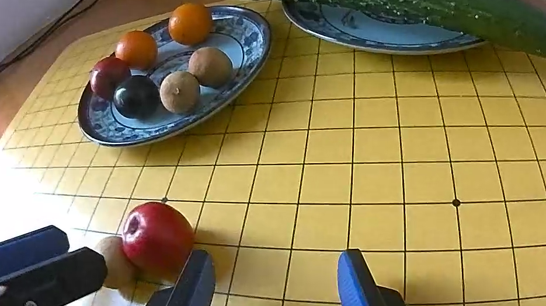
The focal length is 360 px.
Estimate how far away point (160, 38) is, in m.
0.280
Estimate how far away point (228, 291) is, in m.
0.145
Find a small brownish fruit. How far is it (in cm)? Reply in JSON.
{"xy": [211, 65], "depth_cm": 20.8}
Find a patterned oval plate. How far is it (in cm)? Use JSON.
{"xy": [240, 31], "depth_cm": 25.5}
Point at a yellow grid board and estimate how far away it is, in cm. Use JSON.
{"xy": [457, 168], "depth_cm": 15.4}
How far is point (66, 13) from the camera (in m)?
0.452
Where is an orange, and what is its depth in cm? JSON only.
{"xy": [191, 21], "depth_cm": 24.4}
